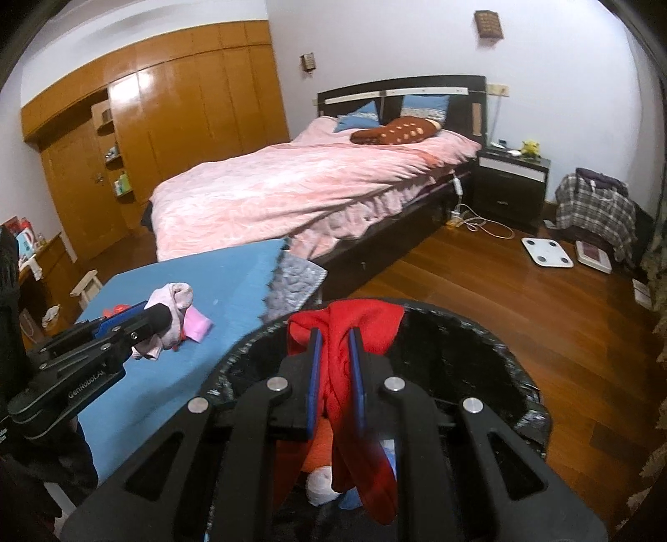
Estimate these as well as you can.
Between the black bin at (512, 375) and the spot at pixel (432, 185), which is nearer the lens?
black bin at (512, 375)

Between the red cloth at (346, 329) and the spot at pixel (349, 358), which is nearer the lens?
spot at pixel (349, 358)

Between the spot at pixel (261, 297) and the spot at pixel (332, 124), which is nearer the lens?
spot at pixel (261, 297)

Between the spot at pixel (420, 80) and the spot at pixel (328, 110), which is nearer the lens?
spot at pixel (420, 80)

